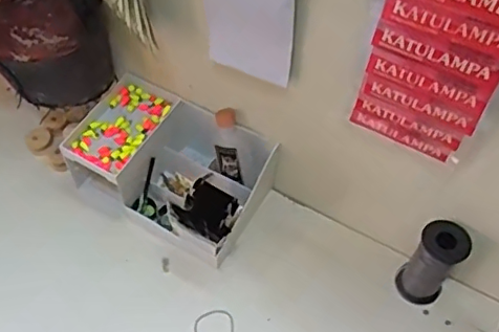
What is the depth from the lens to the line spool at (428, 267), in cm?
66.3
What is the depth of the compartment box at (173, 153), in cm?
77.1
